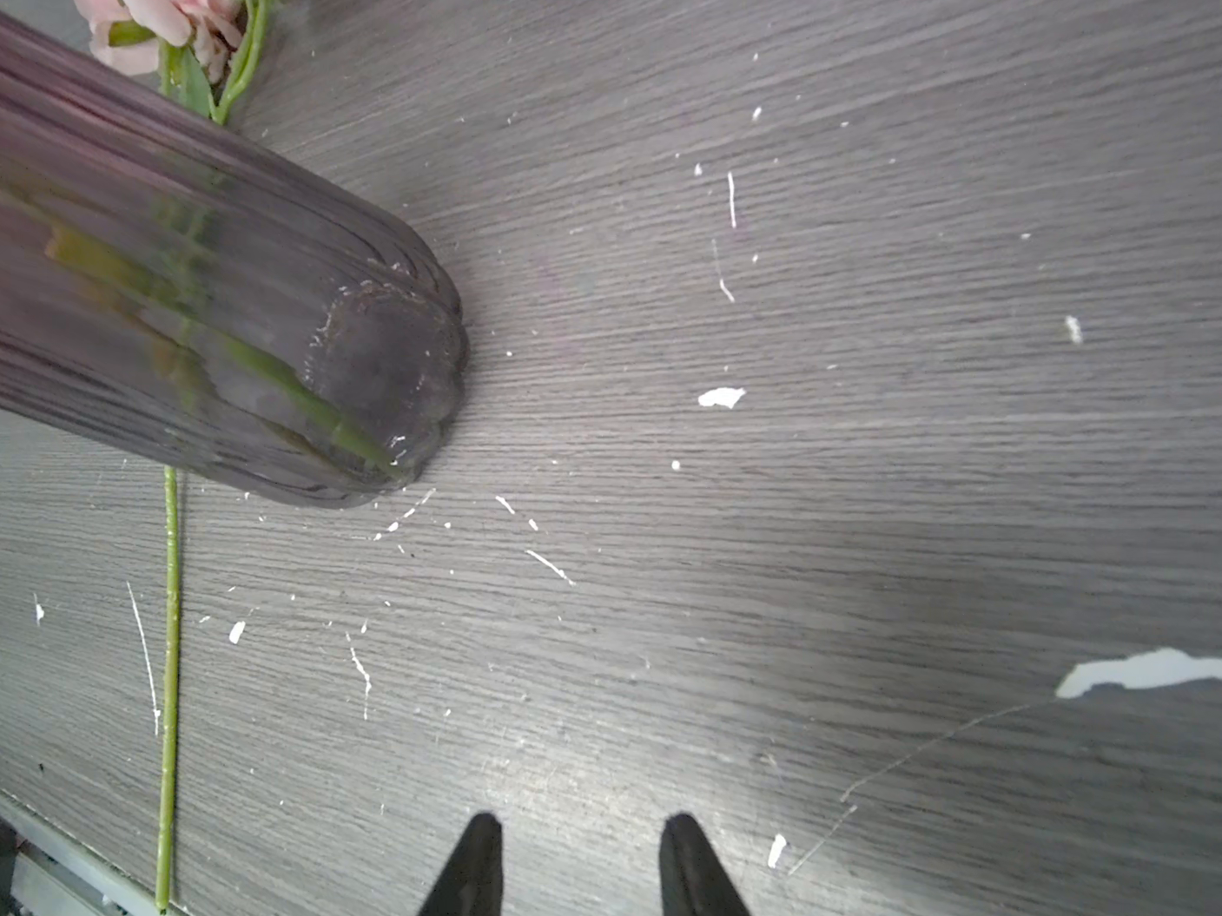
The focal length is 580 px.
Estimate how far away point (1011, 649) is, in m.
0.132
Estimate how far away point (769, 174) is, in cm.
17.1
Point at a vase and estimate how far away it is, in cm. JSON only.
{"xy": [168, 287], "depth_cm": 15.0}
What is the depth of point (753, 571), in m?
0.161
